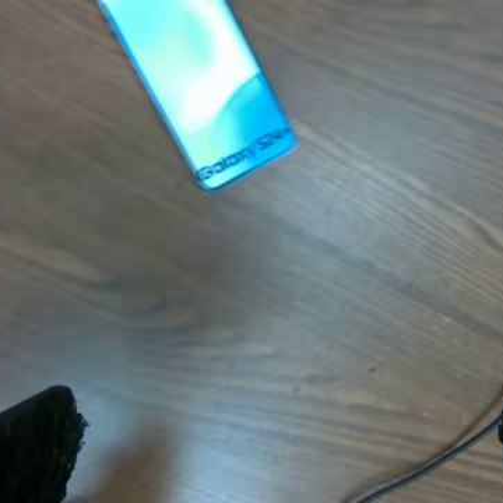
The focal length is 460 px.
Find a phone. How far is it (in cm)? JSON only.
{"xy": [180, 37], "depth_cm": 30.2}
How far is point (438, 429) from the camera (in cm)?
37.4
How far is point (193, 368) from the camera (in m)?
0.339
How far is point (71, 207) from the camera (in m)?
0.313
